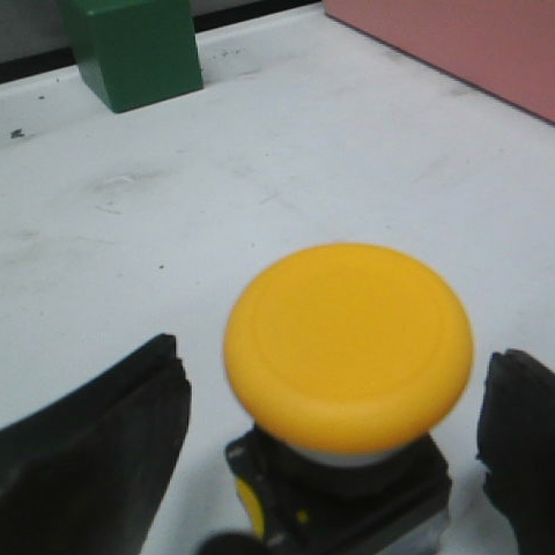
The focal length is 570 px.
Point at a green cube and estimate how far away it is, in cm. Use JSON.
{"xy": [133, 45], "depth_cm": 26.7}
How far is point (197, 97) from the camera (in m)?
0.297
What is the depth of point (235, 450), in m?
0.108
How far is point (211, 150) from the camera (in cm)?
26.0
